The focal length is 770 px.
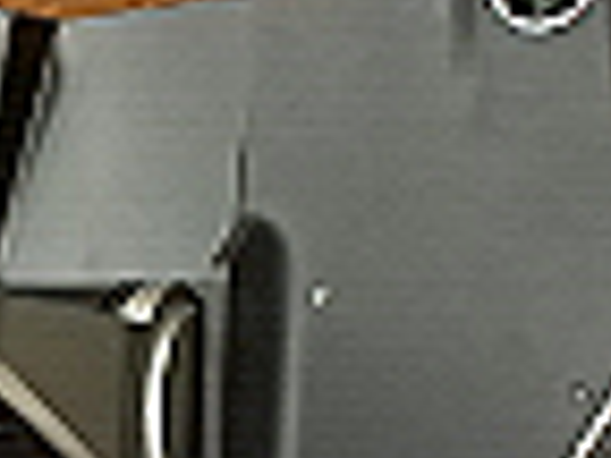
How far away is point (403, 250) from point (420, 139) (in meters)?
0.07

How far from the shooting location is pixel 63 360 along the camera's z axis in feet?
1.06

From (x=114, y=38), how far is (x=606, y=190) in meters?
0.35

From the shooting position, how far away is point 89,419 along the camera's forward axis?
0.34 metres

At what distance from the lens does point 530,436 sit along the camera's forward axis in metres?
0.38

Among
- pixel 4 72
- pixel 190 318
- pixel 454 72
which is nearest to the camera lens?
pixel 190 318

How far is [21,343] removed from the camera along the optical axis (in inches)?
11.91

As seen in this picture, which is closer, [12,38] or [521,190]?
[521,190]

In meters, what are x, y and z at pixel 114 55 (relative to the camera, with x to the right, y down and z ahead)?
(-0.138, -0.126, 0.554)

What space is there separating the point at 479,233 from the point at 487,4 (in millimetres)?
137

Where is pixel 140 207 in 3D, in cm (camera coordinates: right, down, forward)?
(-10.8, -1.4, 49.4)

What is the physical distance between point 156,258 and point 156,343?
0.343ft

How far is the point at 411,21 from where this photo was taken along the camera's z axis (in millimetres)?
465

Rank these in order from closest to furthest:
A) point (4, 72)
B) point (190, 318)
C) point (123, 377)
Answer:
point (123, 377) → point (190, 318) → point (4, 72)

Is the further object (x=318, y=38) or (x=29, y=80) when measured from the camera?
(x=29, y=80)

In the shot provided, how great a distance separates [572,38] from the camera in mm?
440

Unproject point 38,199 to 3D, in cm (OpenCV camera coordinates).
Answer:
(-18.6, -2.1, 52.3)

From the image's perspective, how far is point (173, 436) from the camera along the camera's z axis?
1.220 ft

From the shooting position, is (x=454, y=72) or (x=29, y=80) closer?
(x=454, y=72)

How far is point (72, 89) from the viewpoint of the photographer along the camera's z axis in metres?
0.55

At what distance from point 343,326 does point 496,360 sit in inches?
3.12

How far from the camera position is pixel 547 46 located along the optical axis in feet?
1.45

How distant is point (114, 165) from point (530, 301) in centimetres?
28.2
